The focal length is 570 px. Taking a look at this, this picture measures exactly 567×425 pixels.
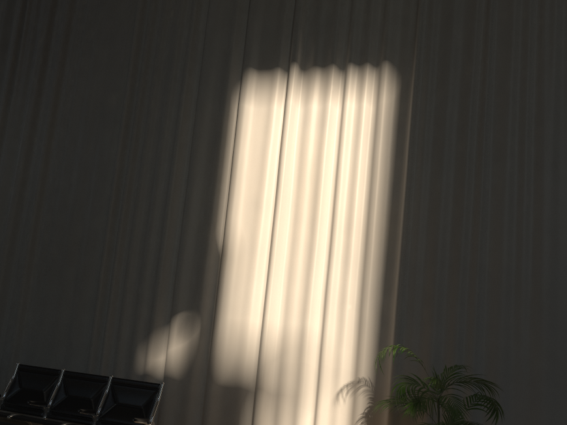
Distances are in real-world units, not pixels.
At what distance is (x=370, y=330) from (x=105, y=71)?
4724mm

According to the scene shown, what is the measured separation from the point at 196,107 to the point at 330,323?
3112 mm

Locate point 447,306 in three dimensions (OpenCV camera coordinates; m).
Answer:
(1.62, 0.93, 5.58)

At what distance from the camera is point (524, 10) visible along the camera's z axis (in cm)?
606

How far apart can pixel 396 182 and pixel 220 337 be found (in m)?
2.51

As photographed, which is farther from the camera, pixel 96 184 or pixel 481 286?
pixel 96 184

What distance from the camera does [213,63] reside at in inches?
278

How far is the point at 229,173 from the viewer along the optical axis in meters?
6.74

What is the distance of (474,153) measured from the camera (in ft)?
19.2

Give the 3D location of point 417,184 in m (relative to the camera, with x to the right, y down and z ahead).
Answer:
(1.38, -0.29, 5.97)

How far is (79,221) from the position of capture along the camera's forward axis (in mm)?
7165

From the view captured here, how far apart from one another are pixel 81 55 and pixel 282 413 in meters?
5.23

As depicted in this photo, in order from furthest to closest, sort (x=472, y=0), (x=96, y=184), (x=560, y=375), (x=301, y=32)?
(x=96, y=184), (x=301, y=32), (x=472, y=0), (x=560, y=375)

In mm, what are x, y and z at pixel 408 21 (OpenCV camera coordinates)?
(1345, -2032, 6437)

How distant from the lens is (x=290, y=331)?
5.99 m

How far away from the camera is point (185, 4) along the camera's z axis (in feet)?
24.2

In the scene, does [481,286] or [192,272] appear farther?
[192,272]

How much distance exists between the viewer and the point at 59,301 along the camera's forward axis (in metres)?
6.97

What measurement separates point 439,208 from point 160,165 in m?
3.29

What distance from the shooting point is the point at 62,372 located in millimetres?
5889

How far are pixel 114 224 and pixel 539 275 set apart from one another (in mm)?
4773

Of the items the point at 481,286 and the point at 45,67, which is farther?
the point at 45,67

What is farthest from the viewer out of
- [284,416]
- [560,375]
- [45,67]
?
[45,67]
